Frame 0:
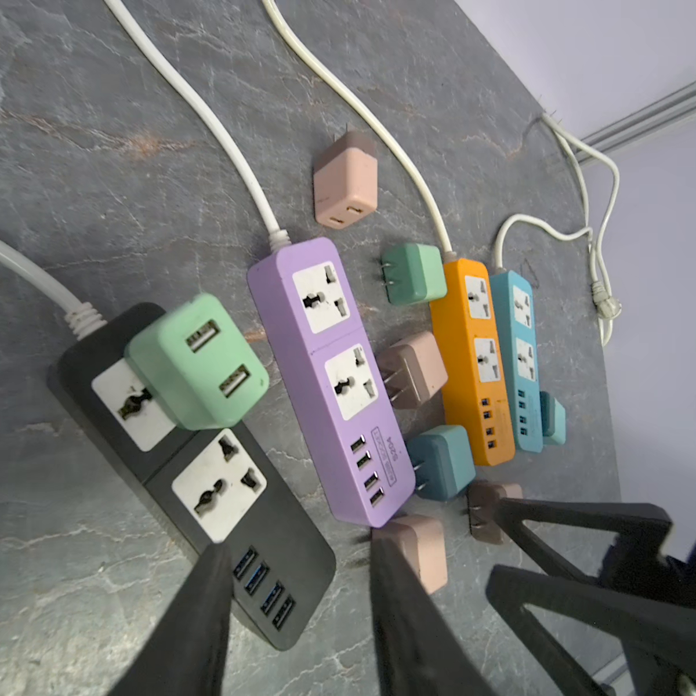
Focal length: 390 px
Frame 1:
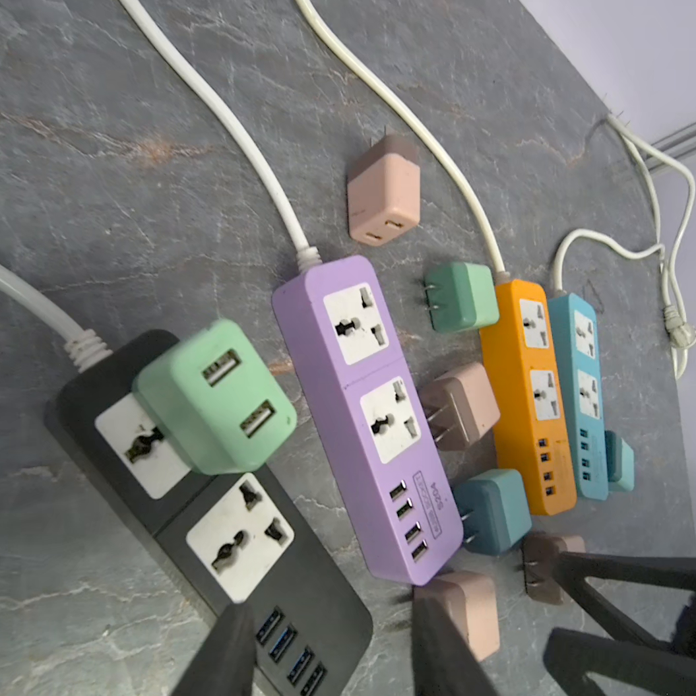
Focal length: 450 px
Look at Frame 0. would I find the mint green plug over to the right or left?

Left.

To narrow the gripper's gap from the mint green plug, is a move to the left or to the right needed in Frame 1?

Left.

